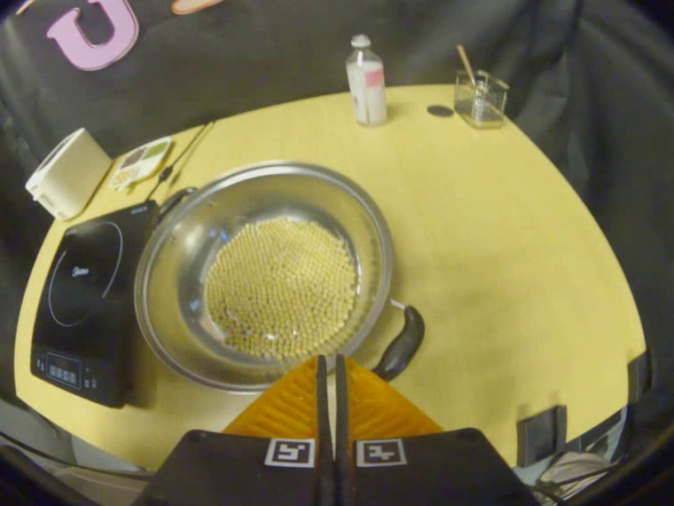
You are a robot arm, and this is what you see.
The estimated depth of the surface at (170,178) from the camera is 47.9 cm.
The estimated depth of the surface at (235,362) from the camera is 25.1 cm.
The estimated depth of the surface at (106,225) from the camera is 34.9 cm.
The estimated depth of the surface at (169,314) from the camera is 26.2 cm.
